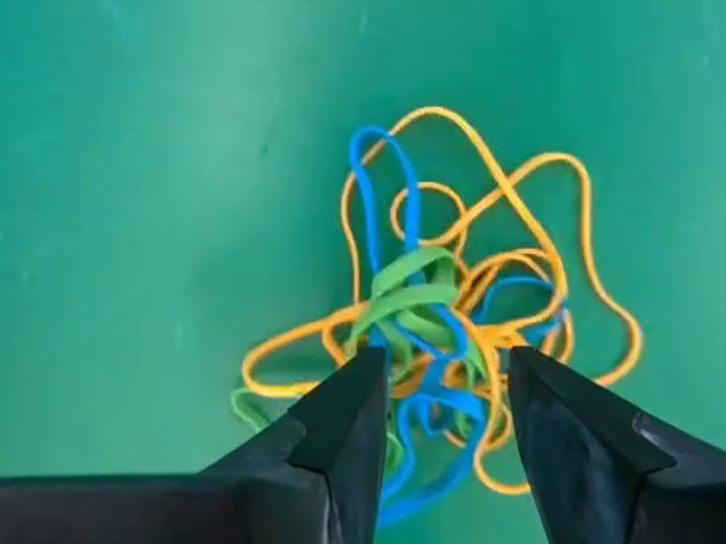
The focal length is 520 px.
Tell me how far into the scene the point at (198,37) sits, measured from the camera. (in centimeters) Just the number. 16.8
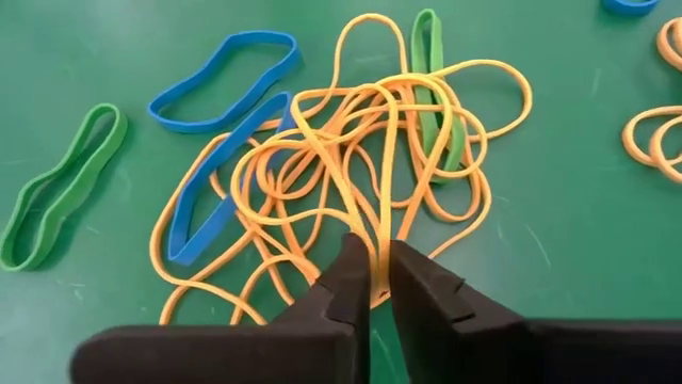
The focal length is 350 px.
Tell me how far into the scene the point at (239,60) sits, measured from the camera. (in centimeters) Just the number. 16.8
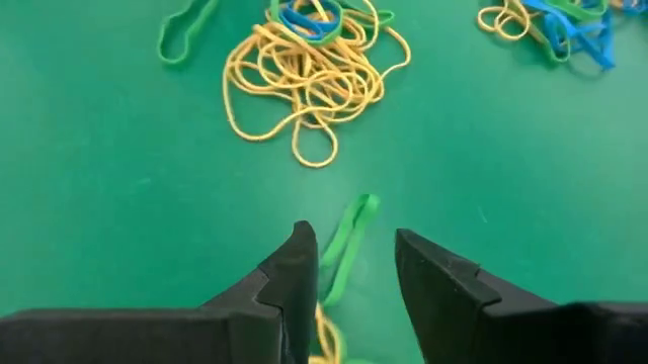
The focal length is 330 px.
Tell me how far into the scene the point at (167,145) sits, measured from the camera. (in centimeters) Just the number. 19.6
